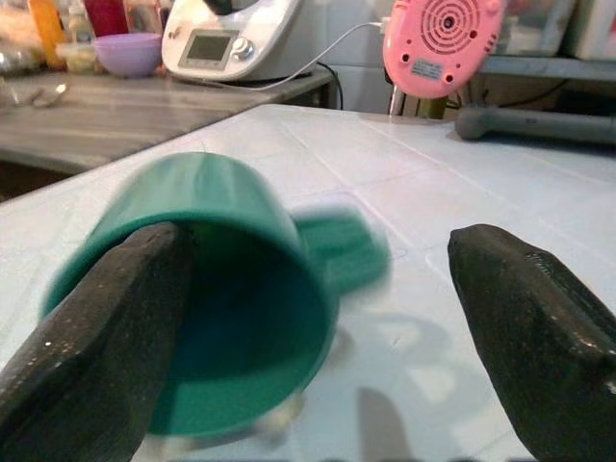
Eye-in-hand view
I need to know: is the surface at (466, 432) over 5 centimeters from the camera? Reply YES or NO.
YES

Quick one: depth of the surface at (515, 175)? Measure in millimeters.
361 millimeters from the camera.

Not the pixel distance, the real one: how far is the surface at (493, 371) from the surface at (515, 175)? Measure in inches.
Approximately 12.9 inches.

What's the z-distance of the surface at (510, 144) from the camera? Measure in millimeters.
Approximately 442 millimeters.

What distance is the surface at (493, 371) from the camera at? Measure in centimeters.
8.1 centimeters or so.

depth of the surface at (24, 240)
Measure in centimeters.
It's roughly 25.1 centimeters from the lens.

